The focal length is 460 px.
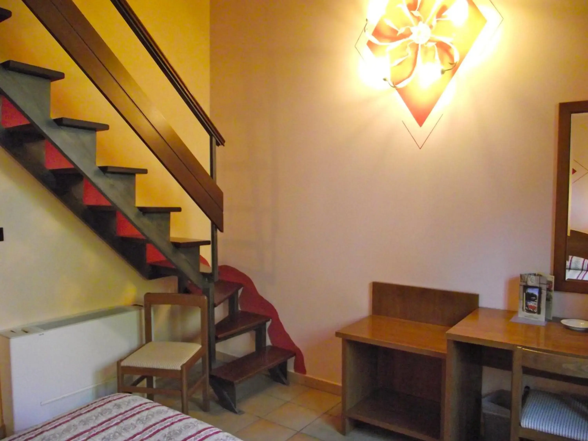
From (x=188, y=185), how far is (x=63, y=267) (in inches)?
39.7

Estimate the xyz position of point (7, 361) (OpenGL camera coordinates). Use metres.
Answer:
(-1.55, -0.76, -2.47)

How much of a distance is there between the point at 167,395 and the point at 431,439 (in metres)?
1.52

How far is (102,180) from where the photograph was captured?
7.96ft

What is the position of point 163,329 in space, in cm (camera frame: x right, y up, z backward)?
(-101, -84, -354)

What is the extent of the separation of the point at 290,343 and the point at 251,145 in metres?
1.58

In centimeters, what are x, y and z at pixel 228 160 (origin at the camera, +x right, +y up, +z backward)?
(-55, 51, -383)

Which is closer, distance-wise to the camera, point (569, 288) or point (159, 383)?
point (569, 288)

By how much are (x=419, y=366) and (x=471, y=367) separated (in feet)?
1.38

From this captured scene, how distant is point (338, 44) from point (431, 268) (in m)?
1.62

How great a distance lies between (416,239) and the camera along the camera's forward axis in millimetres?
2873

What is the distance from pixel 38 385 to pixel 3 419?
27 cm

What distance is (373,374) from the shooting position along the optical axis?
2.92 metres

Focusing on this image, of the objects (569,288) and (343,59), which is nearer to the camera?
(569,288)

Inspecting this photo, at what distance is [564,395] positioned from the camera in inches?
92.1

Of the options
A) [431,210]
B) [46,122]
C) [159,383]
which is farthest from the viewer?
[159,383]

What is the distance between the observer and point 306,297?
338 cm

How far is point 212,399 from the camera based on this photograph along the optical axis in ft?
10.2

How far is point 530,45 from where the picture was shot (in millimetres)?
2443

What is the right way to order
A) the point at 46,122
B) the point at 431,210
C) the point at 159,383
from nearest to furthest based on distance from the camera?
the point at 46,122 → the point at 431,210 → the point at 159,383

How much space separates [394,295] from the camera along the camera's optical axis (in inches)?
116

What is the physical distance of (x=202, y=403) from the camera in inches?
118
